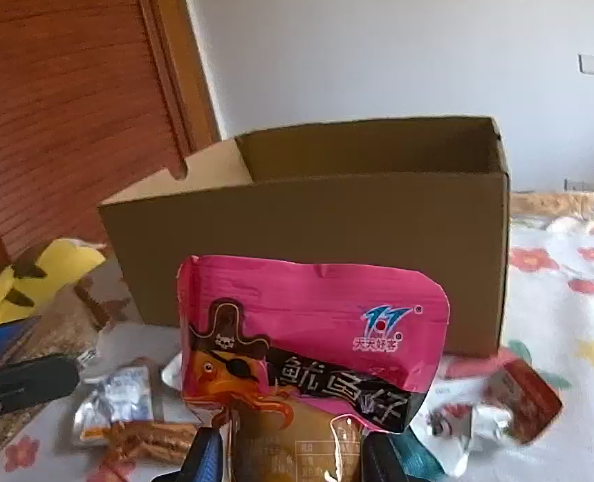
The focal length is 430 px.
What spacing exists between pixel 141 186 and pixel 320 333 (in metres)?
0.310

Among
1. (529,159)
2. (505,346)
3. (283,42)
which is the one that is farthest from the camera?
(283,42)

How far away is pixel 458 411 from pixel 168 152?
3.899 ft

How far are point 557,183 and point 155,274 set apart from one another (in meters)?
1.976

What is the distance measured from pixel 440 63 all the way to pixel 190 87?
4.048 feet

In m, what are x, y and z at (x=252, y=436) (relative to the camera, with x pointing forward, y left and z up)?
(0.095, 0.011, -0.047)

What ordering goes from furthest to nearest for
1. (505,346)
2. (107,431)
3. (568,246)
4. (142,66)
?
(142,66), (568,246), (505,346), (107,431)

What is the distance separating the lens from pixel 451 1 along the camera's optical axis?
63.23 inches

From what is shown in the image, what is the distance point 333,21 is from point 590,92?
121.7cm

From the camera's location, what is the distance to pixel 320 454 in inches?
3.60

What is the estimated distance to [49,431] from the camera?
0.251 m

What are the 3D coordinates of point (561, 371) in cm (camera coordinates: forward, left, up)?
(22.4, -16.9, -7.4)

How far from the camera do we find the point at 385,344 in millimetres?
109

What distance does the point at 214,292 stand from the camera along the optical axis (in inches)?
4.38

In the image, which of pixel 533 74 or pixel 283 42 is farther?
pixel 283 42

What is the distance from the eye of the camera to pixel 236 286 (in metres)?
0.112

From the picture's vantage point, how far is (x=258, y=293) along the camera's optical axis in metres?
0.111

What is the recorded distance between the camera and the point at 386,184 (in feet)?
0.742

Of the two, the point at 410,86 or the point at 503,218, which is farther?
the point at 410,86

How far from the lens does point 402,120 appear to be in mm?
426

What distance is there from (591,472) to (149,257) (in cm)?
33.3

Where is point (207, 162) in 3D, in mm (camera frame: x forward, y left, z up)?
(458, 96, 88)

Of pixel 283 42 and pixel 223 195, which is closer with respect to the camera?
pixel 223 195
